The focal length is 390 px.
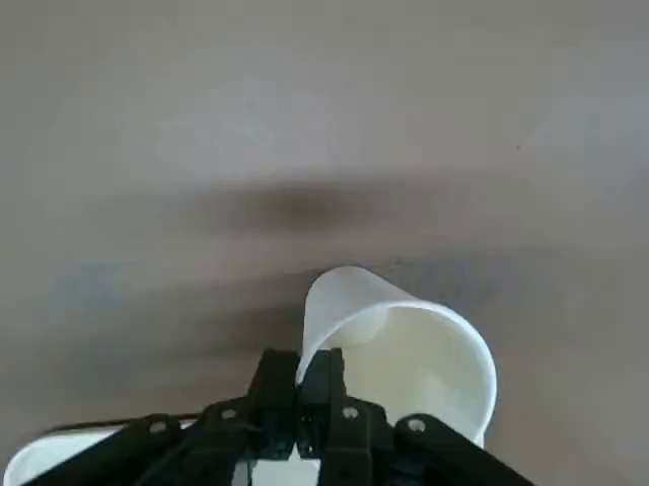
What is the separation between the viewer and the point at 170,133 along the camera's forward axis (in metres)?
0.22

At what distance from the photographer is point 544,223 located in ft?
0.84

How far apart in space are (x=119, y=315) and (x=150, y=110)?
0.12m

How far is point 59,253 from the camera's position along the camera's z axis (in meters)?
0.23

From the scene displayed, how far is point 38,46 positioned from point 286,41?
133 millimetres

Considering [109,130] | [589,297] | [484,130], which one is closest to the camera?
[109,130]

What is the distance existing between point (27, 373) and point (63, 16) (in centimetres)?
20.8

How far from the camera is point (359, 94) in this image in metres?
0.23

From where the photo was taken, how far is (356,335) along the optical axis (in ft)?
0.80

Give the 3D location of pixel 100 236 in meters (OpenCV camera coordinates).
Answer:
(-0.133, -0.006, 0.229)

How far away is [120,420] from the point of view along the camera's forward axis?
0.25 m

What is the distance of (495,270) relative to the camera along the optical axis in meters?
0.26

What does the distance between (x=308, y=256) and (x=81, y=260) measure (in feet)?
0.44

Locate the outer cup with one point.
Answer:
[350,295]

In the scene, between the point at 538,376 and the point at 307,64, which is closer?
the point at 307,64

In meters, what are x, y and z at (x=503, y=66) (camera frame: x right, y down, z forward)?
(0.106, -0.110, 0.235)

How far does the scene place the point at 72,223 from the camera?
226mm

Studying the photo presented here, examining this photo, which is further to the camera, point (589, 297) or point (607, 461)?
point (607, 461)
